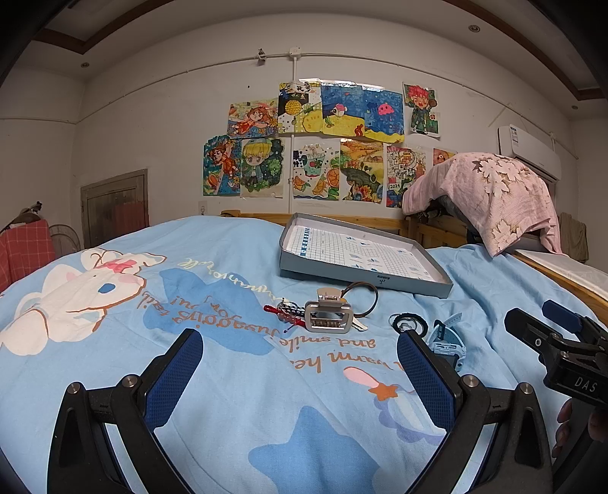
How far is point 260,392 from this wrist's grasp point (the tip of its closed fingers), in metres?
0.080

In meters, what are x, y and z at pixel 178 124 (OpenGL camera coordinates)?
(-0.792, 0.908, -1.162)

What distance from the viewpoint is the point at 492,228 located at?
474 mm

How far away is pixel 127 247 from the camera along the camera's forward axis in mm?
375

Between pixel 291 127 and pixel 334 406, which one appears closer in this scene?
pixel 334 406

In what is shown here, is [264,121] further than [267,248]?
Yes

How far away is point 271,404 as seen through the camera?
0.154m

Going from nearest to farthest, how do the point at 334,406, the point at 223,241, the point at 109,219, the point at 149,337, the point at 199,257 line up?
the point at 334,406, the point at 149,337, the point at 199,257, the point at 223,241, the point at 109,219

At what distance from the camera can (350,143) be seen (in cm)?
116.3

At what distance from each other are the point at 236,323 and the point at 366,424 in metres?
0.172

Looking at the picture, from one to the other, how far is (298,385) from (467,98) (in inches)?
72.85

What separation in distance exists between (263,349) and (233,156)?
4.211ft

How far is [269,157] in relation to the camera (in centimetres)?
121.4

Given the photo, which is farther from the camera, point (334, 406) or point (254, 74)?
point (254, 74)

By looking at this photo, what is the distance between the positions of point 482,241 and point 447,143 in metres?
0.925

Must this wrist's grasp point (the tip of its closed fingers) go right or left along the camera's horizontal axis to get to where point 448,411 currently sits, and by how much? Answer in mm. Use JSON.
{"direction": "right", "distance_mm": 50}

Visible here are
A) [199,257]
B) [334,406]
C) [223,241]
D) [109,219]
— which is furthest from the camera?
[109,219]

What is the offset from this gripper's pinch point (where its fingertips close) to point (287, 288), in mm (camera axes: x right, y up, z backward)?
(-22, -3, -245)

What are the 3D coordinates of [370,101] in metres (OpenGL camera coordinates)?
(0.405, 0.951, -1.075)

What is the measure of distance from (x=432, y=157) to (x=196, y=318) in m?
1.463

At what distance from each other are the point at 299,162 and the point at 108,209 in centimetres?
153.1

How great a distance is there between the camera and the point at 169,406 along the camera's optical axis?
67mm

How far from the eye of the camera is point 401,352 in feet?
0.331

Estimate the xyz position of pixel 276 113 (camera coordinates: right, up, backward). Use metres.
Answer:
(-0.141, 0.866, -1.134)

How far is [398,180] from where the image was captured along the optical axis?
1202 millimetres

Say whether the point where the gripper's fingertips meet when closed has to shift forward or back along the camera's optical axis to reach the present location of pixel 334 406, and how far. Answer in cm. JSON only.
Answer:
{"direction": "forward", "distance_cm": 2.6}

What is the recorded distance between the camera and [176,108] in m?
1.128
